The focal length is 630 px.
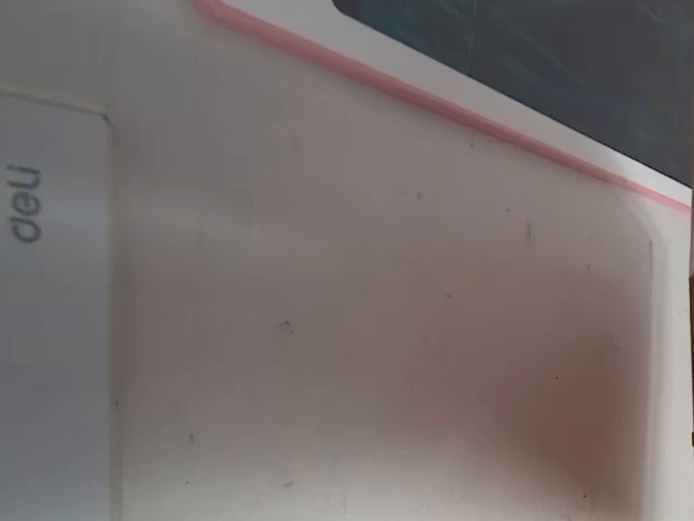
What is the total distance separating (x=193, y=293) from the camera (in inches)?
5.36

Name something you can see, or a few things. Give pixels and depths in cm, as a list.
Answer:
- white tablet [2, 366]: 11.7 cm

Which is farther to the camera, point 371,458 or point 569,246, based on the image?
point 569,246

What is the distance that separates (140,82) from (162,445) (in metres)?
0.06

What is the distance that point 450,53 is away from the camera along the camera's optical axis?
177mm

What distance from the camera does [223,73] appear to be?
0.14m

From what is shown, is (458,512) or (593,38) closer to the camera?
(458,512)

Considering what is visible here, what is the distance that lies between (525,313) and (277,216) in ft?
0.32

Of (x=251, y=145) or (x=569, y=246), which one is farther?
(x=569, y=246)

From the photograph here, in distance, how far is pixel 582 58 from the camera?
0.734 ft

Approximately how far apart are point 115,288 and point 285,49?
0.182ft

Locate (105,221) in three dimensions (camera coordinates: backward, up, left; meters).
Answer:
(-0.127, 0.005, 0.037)

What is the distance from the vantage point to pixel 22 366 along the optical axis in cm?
11.9

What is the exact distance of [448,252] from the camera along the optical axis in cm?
18.3

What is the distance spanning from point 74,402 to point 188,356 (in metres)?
0.02

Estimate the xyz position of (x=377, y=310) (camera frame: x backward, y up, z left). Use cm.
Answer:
(-16.7, -1.2, -0.9)

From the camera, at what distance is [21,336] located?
119mm

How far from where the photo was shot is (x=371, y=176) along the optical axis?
0.16 meters
